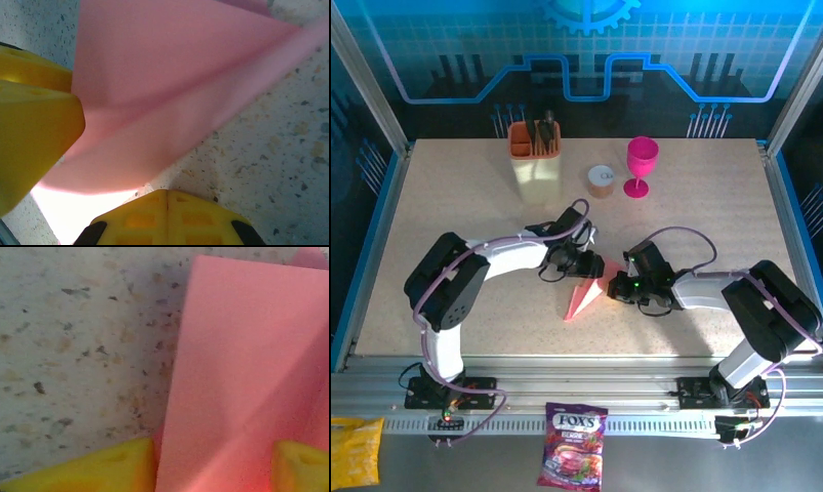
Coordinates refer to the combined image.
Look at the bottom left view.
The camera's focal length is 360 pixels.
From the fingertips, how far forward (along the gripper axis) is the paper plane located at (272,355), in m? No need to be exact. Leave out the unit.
0.03
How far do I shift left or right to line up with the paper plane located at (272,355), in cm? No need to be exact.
right 2
